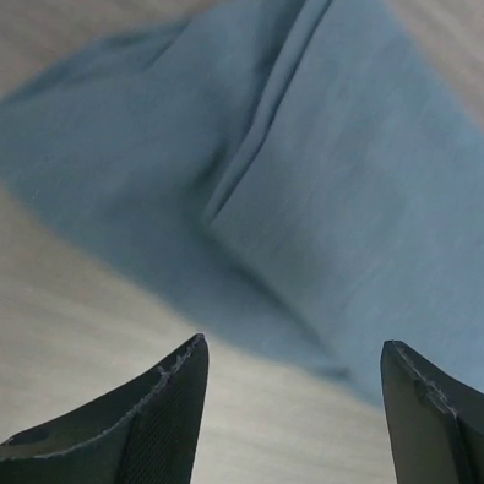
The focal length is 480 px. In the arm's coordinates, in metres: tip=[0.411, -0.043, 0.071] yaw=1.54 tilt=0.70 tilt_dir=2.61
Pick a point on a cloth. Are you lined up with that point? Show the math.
Cloth: at (265, 156)
Where the gripper would land if lowered straight down: (249, 300)
Offset right in the image ≈ 0.008 m
Offset up in the image ≈ 0.057 m
Image right, in the arm's axes = (cos(yaw), sin(yaw)) = (cos(1.54), sin(1.54)) = (0.031, 1.000)
Image up, in the arm's axes = (-sin(yaw), cos(yaw)) = (-1.000, 0.031)
Move = offset right * image right + offset up * image up = 0.008 * (0.031, 1.000) + 0.057 * (-1.000, 0.031) = (-0.057, 0.010) m
Goal = tip + move = (0.411, -0.043) + (-0.057, 0.010) = (0.354, -0.033) m
Length of the move = sqrt((-0.057)^2 + 0.010^2) = 0.058 m
Lined up (within 0.02 m)? 0.058 >= 0.02, so no
